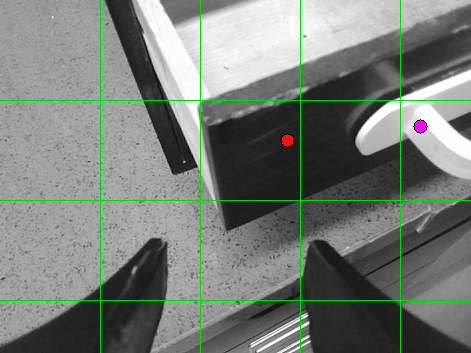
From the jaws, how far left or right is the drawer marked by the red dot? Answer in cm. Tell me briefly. 1.8 cm right, roughly.
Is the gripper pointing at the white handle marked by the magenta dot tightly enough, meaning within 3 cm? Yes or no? no
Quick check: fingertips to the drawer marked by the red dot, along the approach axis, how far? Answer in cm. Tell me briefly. Looks like 1.6 cm.
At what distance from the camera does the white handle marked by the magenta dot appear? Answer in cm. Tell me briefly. Around 13.4 cm.
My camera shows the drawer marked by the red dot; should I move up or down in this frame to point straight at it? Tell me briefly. Up, in its own frame.
